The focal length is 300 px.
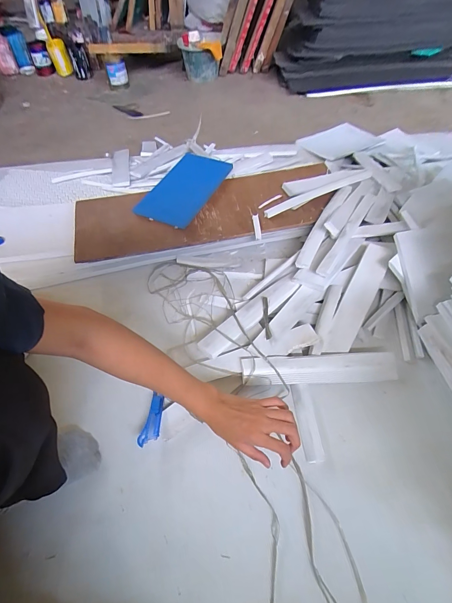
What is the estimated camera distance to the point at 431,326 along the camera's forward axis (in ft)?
1.931

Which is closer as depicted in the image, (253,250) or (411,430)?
(411,430)

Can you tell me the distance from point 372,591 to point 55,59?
249.9 cm

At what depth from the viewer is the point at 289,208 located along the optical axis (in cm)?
78.0

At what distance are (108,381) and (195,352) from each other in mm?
174

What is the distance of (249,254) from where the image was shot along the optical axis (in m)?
0.779

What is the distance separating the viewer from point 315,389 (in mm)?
533

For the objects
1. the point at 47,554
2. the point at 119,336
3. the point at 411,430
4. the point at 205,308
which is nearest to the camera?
the point at 119,336

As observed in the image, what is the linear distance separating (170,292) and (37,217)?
467 millimetres

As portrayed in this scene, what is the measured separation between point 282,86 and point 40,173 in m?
1.336

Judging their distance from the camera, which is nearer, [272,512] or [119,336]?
[119,336]

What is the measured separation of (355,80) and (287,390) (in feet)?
5.953

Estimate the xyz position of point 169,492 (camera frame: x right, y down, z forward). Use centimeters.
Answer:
(-8.9, 29.8, 42.8)

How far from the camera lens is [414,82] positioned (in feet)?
5.407

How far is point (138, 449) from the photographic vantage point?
0.470 metres

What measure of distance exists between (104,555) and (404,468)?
0.479 metres

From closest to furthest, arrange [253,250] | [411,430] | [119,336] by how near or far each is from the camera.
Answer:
[119,336] < [411,430] < [253,250]

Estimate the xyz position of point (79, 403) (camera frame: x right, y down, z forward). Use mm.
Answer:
(-271, 189, 507)

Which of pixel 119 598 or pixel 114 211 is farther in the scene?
pixel 114 211

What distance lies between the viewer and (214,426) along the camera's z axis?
395 millimetres

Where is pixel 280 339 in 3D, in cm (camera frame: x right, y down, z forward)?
(9.9, 7.4, 56.0)

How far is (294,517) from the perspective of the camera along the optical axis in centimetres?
41.5

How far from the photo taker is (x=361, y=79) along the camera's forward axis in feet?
5.578
